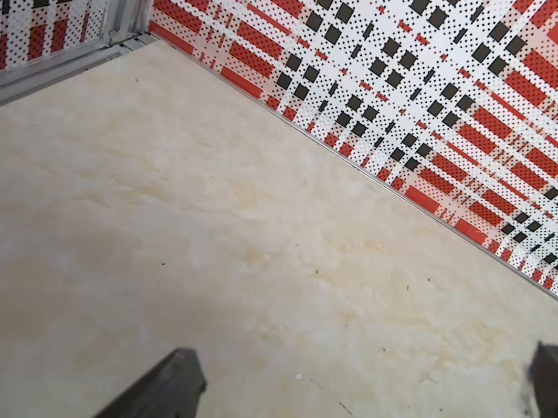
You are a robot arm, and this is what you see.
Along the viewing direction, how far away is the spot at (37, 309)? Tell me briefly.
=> Relative to the camera, the spot at (37, 309) sits at a depth of 28.3 cm.
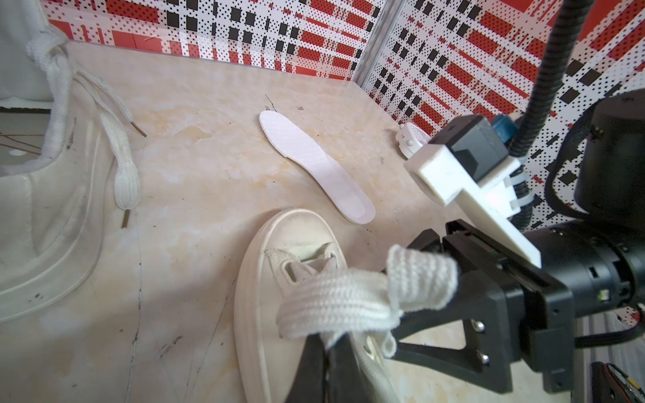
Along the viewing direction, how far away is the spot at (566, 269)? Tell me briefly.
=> Relative to the camera, the spot at (566, 269) sits at a depth of 13.7 cm.
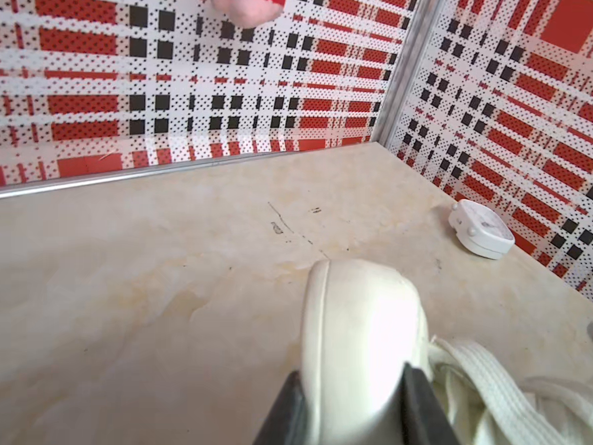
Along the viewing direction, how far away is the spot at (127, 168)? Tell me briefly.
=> Relative to the camera, the spot at (127, 168) sits at a depth of 50.5 cm.
